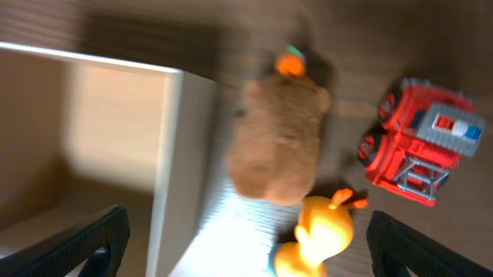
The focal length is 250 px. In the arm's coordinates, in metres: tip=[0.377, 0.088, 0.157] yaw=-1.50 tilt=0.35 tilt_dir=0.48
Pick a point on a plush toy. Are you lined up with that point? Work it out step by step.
Plush toy: at (274, 147)
Where the gripper would land: (262, 172)
Offset right in the image ≈ 0.008 m
Offset up in the image ≈ 0.019 m
Image right, in the arm's axes = (cos(yaw), sin(yaw)) = (cos(-1.50), sin(-1.50)) = (0.071, -0.997)
Image up, in the arm's axes = (-sin(yaw), cos(yaw)) = (0.997, 0.071)
Move = offset right · image right + offset up · image up = 0.008 · (0.071, -0.997) + 0.019 · (0.997, 0.071) = (0.020, -0.007) m
Target = tip + move = (0.377, 0.088) + (0.020, -0.007) = (0.397, 0.081) m
Distance to move = √(0.020² + (-0.007)²) = 0.021 m
Lined up (within 0.02 m)? 0.021 ≥ 0.02, so no
